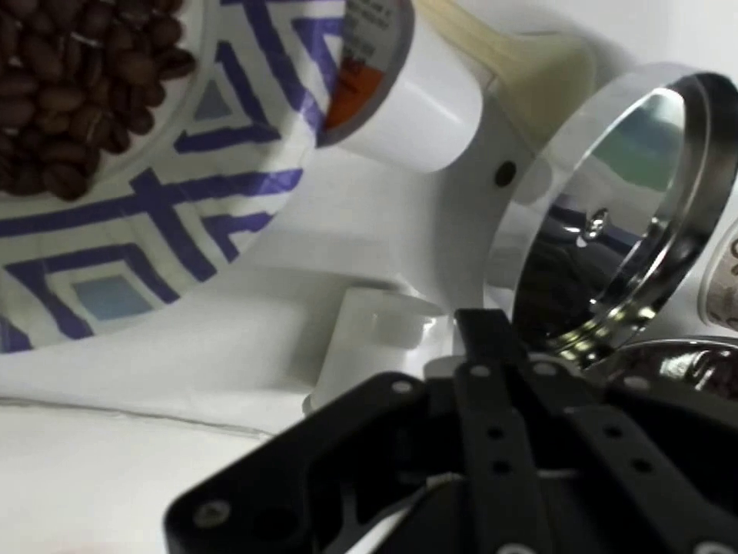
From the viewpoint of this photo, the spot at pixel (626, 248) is 10 in away.
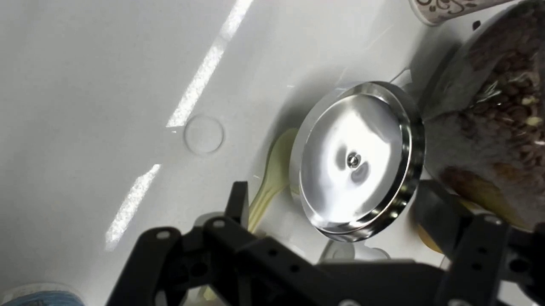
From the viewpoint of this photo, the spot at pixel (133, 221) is 8 in away.
